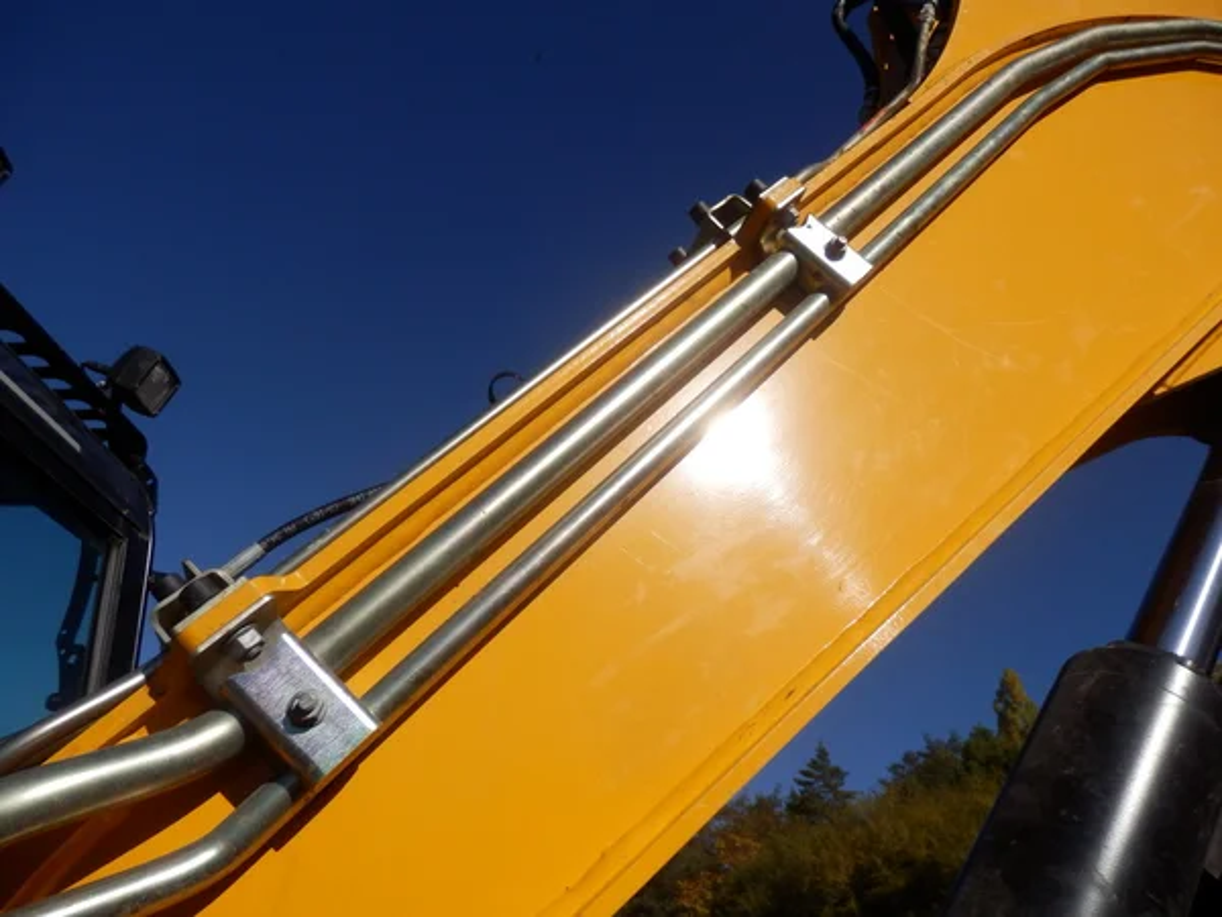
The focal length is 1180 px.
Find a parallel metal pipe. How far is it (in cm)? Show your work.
Position in the image: (546, 469)
Opposite edges: (322, 657), (795, 261)
Span in the image = √((795 - 322)² + (657 - 261)²) = 617 px
Physical span ≈ 94.1 cm
Distance from the camera = focal length · physical span / span in the image = 1180 · 94.1 / 617 = 180.0 cm
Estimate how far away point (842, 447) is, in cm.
205.5
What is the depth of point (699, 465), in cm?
196.6
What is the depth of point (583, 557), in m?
1.84
